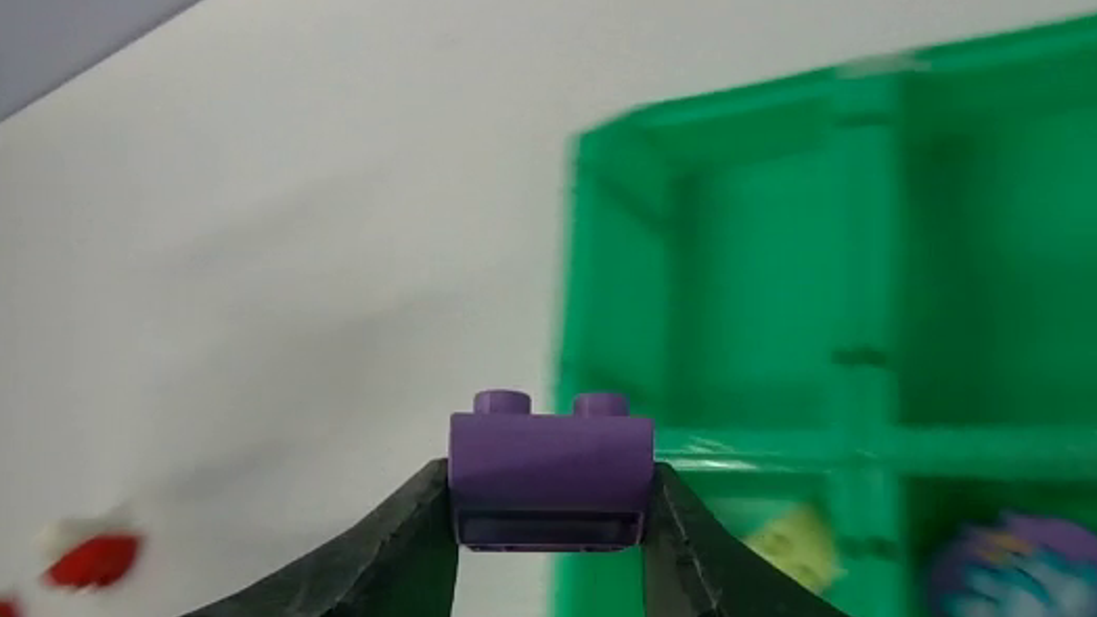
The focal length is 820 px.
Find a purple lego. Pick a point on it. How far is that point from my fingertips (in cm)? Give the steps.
Where the fingertips would meet: at (550, 482), depth ≈ 14.9 cm
Purple lego: at (543, 484), depth ≈ 12.9 cm
Ahead = object depth - fingertip depth = 12.9 - 14.9 = -2.0 cm
Right of the fingertips ≈ 0.0 cm
Down from the fingertips ≈ -0.2 cm
Distance = sqrt(ahead^2 + right^2 + down^2) = sqrt((-2.0)^2 + 0.0^2 + (-0.2)^2) = 2.0 cm
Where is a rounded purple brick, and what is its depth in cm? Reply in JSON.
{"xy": [501, 400], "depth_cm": 13.2}
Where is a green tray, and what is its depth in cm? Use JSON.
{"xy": [924, 291], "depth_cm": 34.2}
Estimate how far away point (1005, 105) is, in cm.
32.9
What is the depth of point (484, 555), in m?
0.429
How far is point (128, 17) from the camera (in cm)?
68.6
